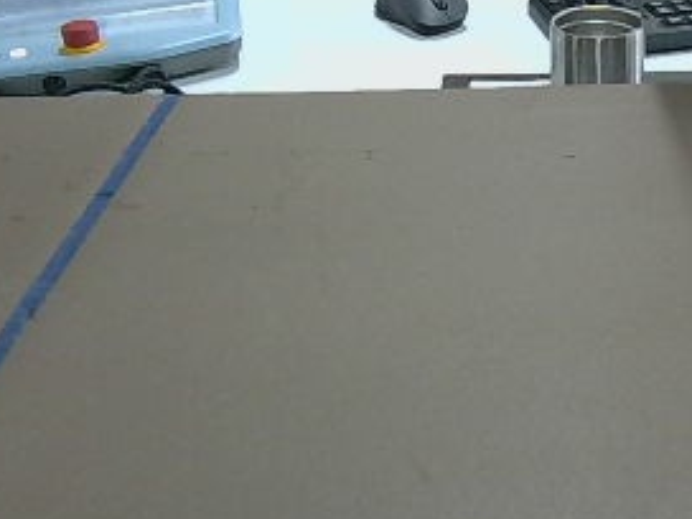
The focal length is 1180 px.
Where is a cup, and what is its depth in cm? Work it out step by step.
Location: (599, 41)
Edges: (550, 44), (644, 44)
Apparent size = 644 − 550 = 94 px
Real size ≈ 5.6 cm
Distance from the camera = focal length × real size / apparent size = 1180 × 5.6 / 94 = 70.3 cm
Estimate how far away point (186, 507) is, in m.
0.372
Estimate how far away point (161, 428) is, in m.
0.407
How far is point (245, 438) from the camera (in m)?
0.402
